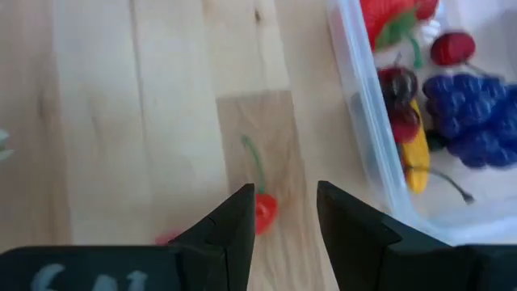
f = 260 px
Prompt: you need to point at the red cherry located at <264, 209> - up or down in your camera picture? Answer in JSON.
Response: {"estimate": "down"}

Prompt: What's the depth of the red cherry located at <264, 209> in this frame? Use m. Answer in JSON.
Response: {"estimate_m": 0.137}

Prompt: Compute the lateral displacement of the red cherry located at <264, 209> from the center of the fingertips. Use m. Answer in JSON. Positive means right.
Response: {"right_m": -0.008}

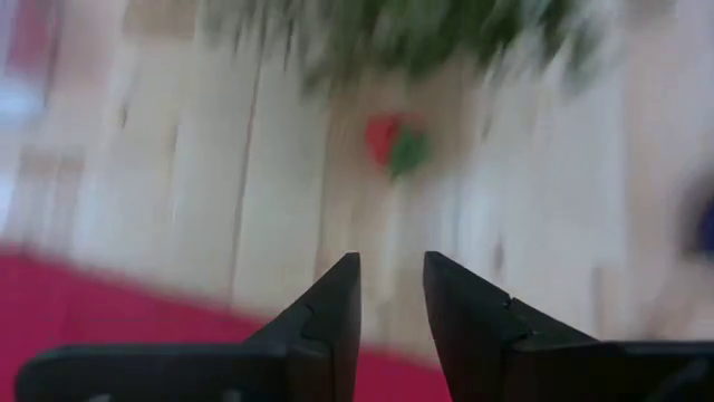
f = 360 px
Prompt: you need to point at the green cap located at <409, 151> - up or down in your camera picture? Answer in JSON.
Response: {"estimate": "up"}

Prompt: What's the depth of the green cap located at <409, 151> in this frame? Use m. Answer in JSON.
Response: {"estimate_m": 0.210}

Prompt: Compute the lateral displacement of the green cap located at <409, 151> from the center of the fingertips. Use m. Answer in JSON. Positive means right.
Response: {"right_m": 0.019}

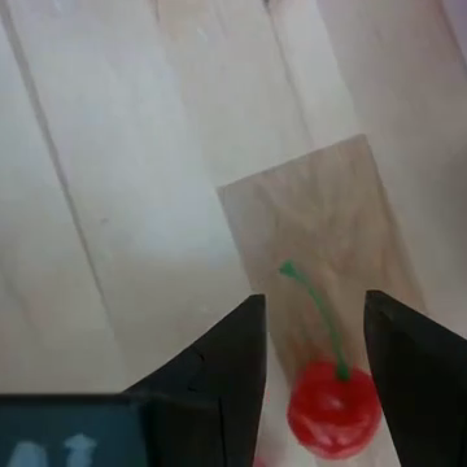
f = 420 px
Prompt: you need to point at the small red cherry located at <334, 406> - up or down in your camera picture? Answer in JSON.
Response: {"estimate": "down"}

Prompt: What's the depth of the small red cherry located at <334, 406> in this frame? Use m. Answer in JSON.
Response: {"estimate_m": 0.110}

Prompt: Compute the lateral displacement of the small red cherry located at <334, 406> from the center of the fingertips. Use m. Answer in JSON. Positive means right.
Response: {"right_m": 0.006}

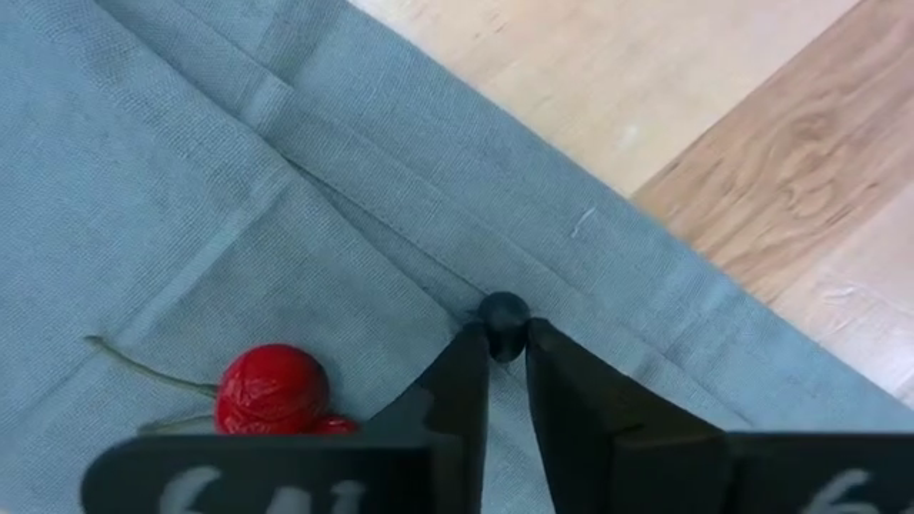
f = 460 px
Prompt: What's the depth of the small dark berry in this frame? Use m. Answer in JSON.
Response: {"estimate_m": 0.104}

